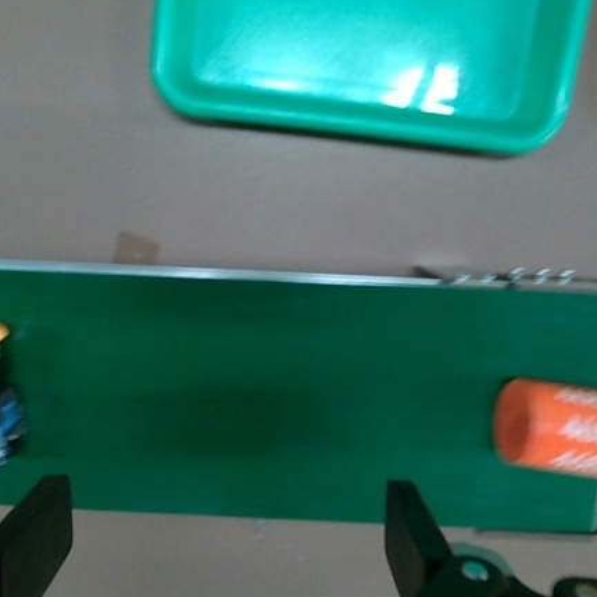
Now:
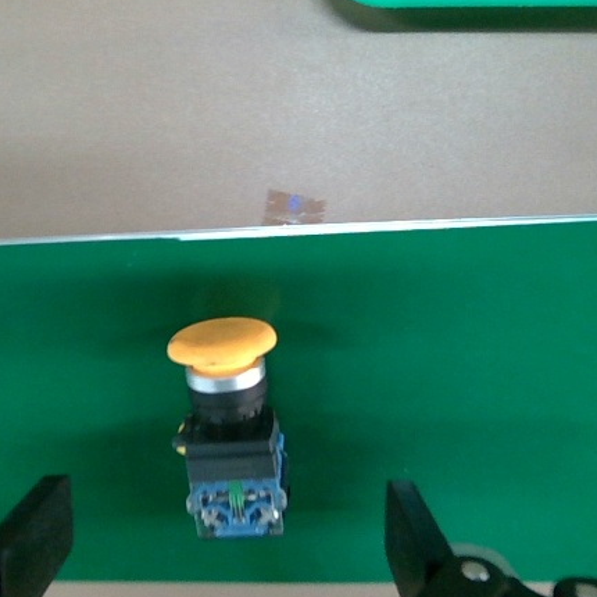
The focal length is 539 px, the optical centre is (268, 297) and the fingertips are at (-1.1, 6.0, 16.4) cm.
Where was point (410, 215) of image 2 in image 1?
[216, 258]
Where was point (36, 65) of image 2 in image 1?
out of view
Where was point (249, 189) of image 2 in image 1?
[103, 229]
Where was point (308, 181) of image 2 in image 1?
[148, 227]
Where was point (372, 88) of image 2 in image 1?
[196, 167]
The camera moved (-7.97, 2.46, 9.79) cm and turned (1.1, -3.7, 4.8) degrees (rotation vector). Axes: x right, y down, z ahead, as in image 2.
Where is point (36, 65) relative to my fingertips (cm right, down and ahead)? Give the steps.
In image 1: out of view, so can't triangulate
Depth ≈ 26.3 cm
Right of the camera = (x − centre x) × depth ÷ focal length = (36 − 268) × 26.3 ÷ 539 = -11.3 cm
Down from the camera = (y − centre y) × depth ÷ focal length = (65 − 297) × 26.3 ÷ 539 = -11.3 cm
Offset = (right, down, depth) − fingertips = (-11.3, -11.3, 26.3) − (-1.1, 6.0, 16.4) = (-10.2, -17.3, 9.9) cm
If I closed now, would that point be between the fingertips? no
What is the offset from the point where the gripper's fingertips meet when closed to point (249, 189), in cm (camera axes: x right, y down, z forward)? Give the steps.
In image 1: (103, 229)
Lens distortion: small
Corrected for the turn = (103, 229) rotated by (-1.1, 3.7, -4.8) degrees = (136, 253)
Parallax in x = 136 − 249 = -113 px
Pixels from centre = 136 − 268 = -132 px
Depth = (focal length × move right − pixels from centre × move ahead) ÷ parallax = (539 × (-7.97) − (-132) × 9.79) ÷ (-113) = (-4295.83 − (-1292.28)) ÷ (-113) = -3003.55 ÷ (-113) = 26.6 cm
Right of the camera = (x − centre x) × depth ÷ focal length = (249 − 268) × 26.6 ÷ 539 = -0.9 cm
Down from the camera = (y − centre y) × depth ÷ focal length = (189 − 297) × 26.6 ÷ 539 = -5.3 cm
Offset = (right, down, depth) − fingertips = (-0.9, -5.3, 26.6) − (-1.1, 6.0, 16.4) = (0.2, -11.3, 10.2) cm
If I closed now, would that point be between the fingertips? no
